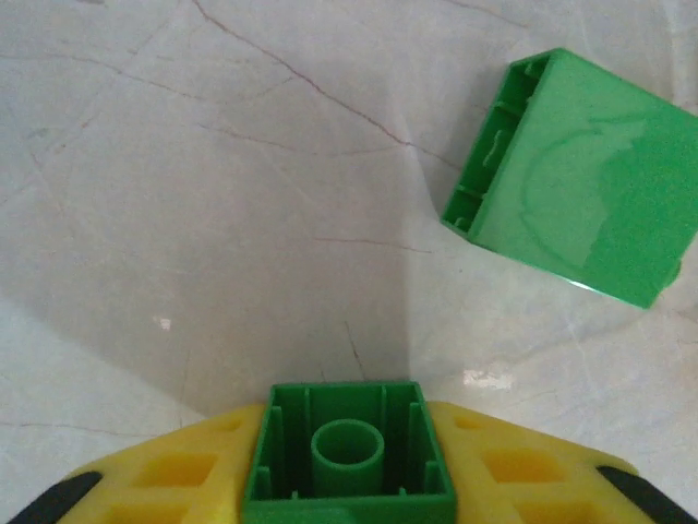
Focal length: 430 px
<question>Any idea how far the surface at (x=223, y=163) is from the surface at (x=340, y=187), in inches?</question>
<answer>around 0.9 in</answer>
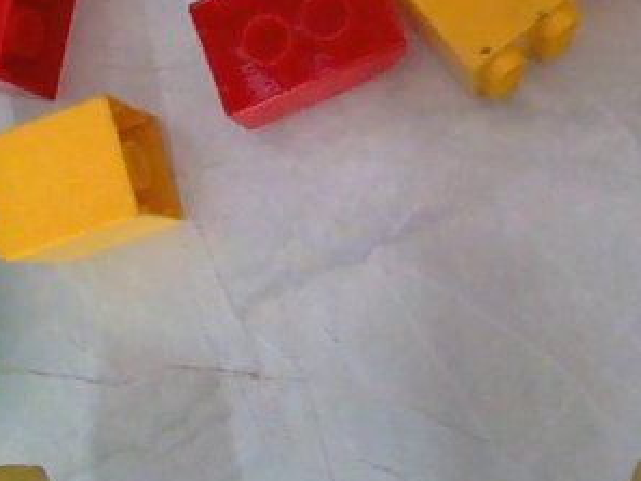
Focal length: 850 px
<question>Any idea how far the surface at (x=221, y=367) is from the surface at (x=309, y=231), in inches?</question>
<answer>around 1.7 in</answer>
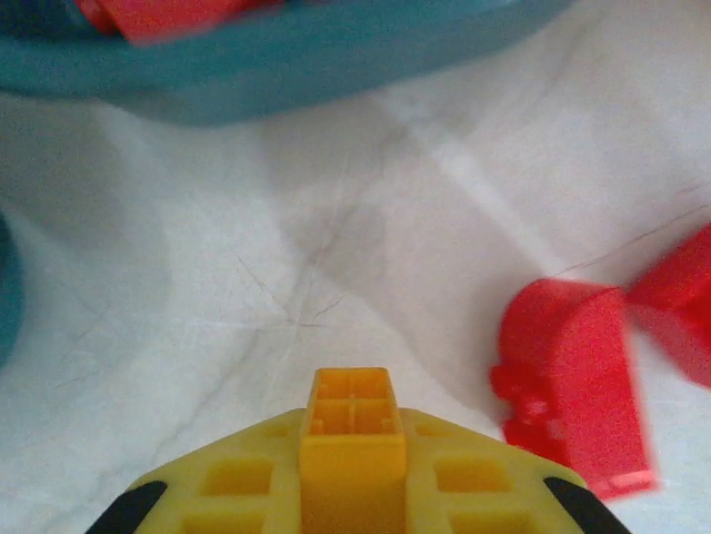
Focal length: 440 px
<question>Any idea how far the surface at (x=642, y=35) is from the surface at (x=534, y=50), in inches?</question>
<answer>around 1.2 in</answer>
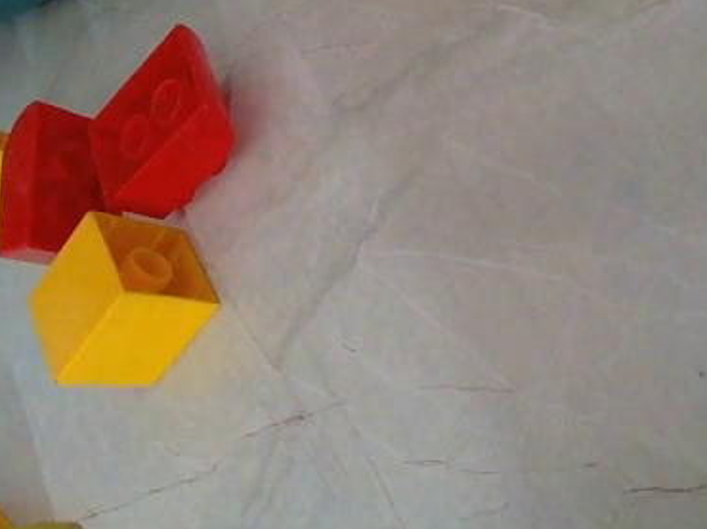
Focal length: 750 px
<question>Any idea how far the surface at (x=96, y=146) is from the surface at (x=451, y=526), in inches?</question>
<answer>around 6.0 in</answer>
